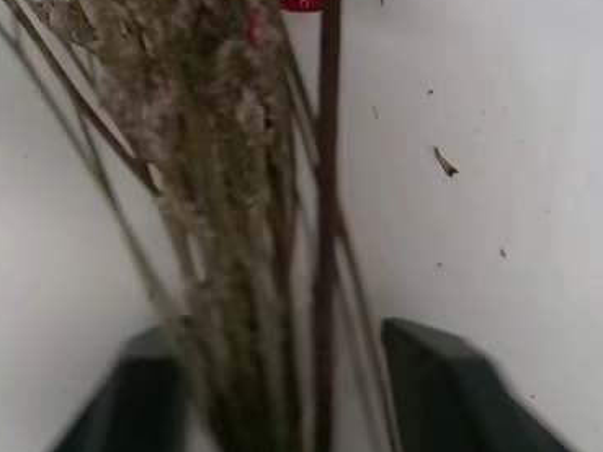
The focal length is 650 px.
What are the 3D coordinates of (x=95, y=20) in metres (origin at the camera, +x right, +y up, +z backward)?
(-0.029, 0.029, -0.090)

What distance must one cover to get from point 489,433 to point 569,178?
0.088 meters

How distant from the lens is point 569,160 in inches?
5.85

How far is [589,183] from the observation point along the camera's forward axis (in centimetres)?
14.8

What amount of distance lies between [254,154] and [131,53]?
0.87 inches

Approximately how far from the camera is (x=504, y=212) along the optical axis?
14.0 cm

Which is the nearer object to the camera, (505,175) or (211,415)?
(211,415)

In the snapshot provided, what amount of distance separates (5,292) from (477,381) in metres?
0.078

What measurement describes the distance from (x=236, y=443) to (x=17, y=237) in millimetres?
55

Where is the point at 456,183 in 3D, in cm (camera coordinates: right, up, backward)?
(3.1, 0.8, -13.8)

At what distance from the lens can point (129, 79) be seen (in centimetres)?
9.1

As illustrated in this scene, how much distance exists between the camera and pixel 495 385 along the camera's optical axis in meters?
0.081

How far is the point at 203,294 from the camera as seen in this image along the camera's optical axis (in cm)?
8.9

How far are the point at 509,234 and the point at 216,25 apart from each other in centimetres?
7.8

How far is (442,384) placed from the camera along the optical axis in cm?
8.4

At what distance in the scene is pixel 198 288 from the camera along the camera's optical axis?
91 millimetres

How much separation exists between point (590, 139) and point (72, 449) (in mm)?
129

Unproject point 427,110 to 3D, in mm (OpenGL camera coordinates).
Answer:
(25, 24, -140)

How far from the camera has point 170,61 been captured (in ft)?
0.295

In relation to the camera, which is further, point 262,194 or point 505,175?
point 505,175
